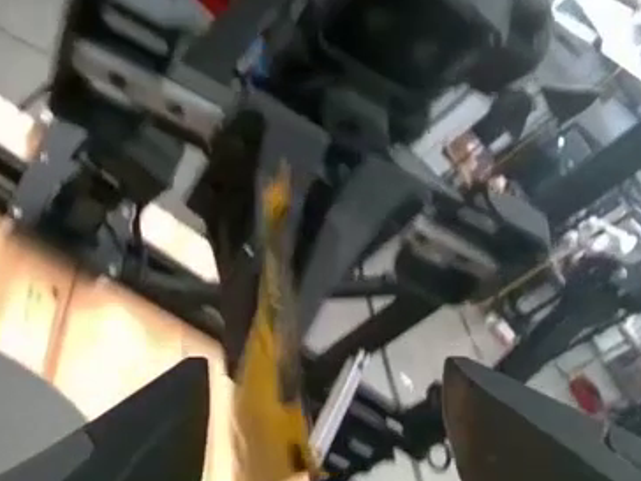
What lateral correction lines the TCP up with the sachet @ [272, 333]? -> 1.1 cm left
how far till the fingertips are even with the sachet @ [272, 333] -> 2.0 cm
